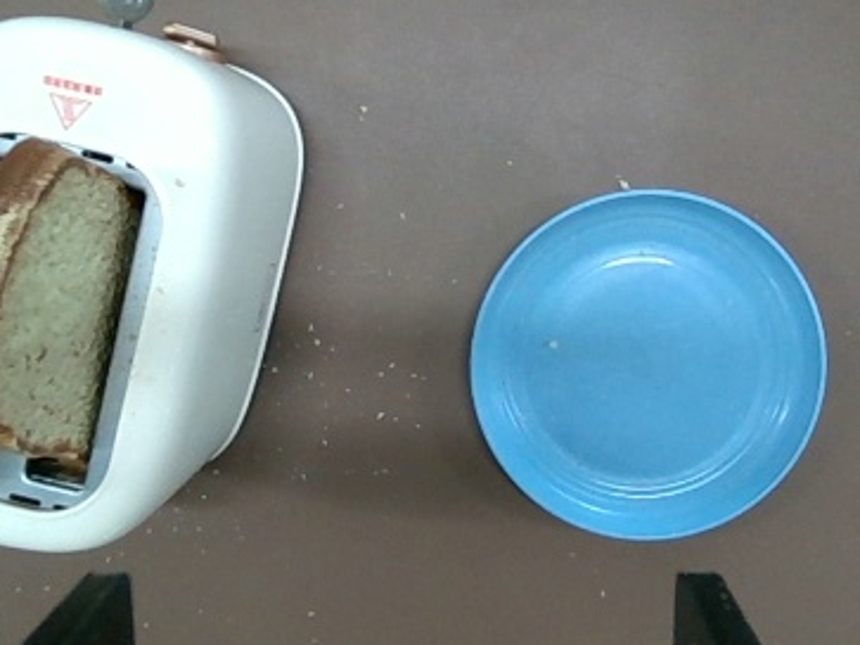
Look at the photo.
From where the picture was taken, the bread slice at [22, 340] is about 12.2 in away.
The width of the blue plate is 7.8 in.
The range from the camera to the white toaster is 14.5 in.
